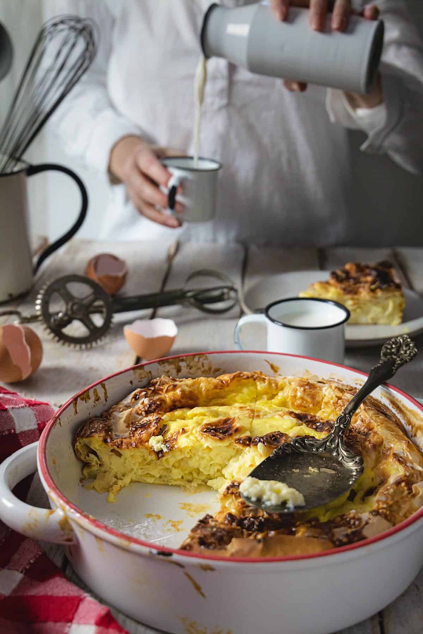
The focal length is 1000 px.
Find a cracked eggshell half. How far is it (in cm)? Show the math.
Location: (151, 337)
Edge pixels: (126, 340), (177, 333)
Apparent size = sqrt((177 - 126)**2 + (340 - 333)**2) = 51 px
True size ~ 5.0 cm
Depth = focal length * true size / apparent size = 1000 * 5.0 / 51 = 98.0 cm
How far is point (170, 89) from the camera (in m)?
1.34
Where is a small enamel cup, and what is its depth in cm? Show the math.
Location: (302, 328)
Edge pixels: (238, 323), (344, 331)
Apparent size = sqrt((344 - 238)**2 + (331 - 323)**2) = 106 px
True size ~ 9.8 cm
Depth = focal length * true size / apparent size = 1000 * 9.8 / 106 = 92.5 cm
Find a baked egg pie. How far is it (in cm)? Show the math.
Location: (364, 292)
Edge pixels: (311, 285), (404, 302)
Apparent size = sqrt((404 - 311)**2 + (302 - 285)**2) = 95 px
True size ~ 10.0 cm
Depth = focal length * true size / apparent size = 1000 * 10.0 / 95 = 105.3 cm
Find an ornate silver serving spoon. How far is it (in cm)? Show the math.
Location: (331, 450)
Edge pixels: (273, 512), (412, 342)
Apparent size = sqrt((412 - 273)**2 + (512 - 342)**2) = 220 px
True size ~ 16.5 cm
Depth = focal length * true size / apparent size = 1000 * 16.5 / 220 = 75.0 cm
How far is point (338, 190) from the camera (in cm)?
140.7
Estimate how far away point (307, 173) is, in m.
1.38
